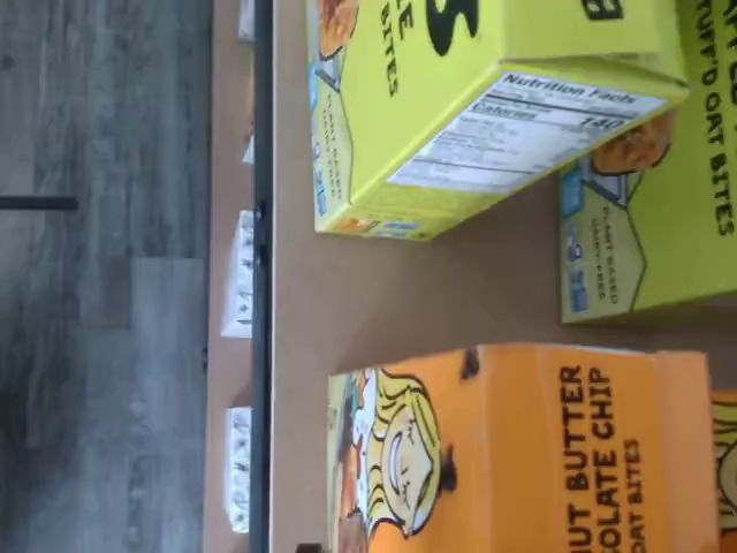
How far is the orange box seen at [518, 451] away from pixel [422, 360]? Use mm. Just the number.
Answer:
41
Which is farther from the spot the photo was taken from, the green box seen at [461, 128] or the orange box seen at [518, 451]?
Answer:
green box
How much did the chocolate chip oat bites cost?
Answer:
I can't tell the price from the photo.
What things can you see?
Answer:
Snack boxes, white packages, shelf, plank floor
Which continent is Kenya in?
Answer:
Africa
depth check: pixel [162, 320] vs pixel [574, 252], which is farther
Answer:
pixel [162, 320]
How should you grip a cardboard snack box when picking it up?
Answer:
Gently, without crushing the sides
